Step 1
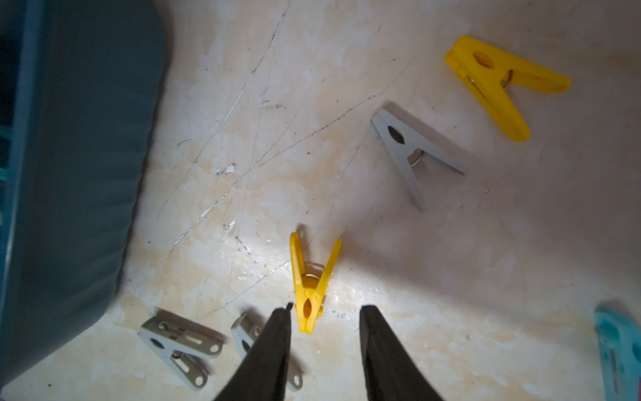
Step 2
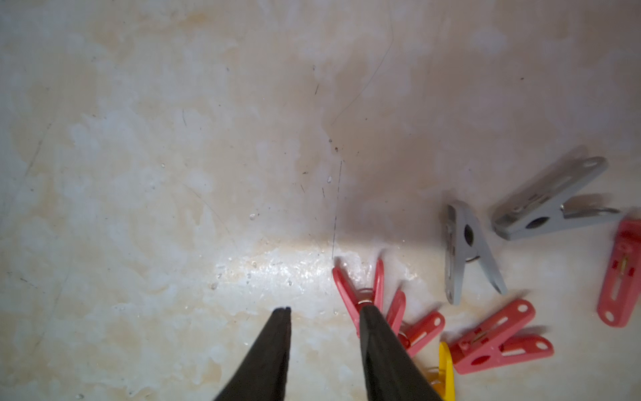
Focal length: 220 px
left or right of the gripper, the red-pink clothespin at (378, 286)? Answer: Right
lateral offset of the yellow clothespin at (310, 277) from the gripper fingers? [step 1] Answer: Left by 1.2 cm
